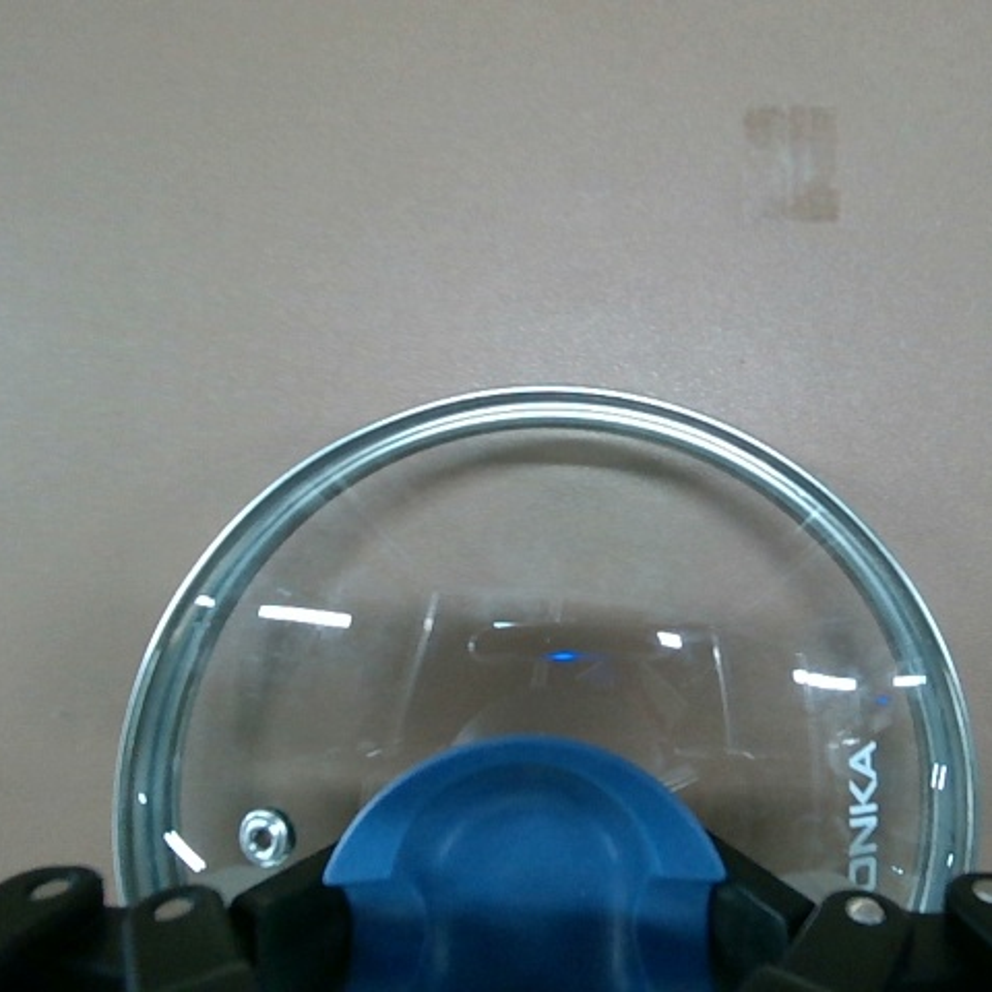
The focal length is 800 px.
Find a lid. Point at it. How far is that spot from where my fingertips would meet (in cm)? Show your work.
Where the fingertips would meet: pixel (545, 807), depth ~ 16.4 cm
Lid: pixel (596, 567), depth ~ 18.7 cm
Ahead = object depth - fingertip depth = 18.7 - 16.4 = 2.3 cm
Right of the fingertips ~ 1.1 cm
Down from the fingertips ~ -4.8 cm
Distance = sqrt(ahead**2 + right**2 + down**2) = sqrt(2.3**2 + 1.1**2 + (-4.8)**2) = 5.4 cm
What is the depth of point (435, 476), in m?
0.188
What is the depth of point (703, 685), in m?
0.184
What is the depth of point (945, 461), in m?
0.194
